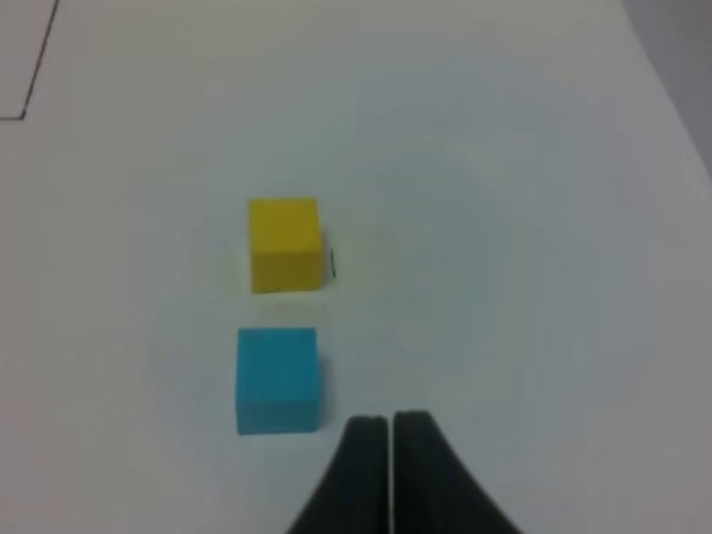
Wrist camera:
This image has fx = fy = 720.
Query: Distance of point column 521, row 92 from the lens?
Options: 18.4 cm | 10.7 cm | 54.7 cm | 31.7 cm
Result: 54.7 cm
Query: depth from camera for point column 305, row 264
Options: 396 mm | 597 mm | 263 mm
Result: 396 mm
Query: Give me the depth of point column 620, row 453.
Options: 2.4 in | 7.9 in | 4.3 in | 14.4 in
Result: 14.4 in
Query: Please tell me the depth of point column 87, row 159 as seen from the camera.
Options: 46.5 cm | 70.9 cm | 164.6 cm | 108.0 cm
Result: 46.5 cm
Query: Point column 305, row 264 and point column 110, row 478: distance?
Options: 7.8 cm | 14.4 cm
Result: 14.4 cm
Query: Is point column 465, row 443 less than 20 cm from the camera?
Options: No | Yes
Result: No
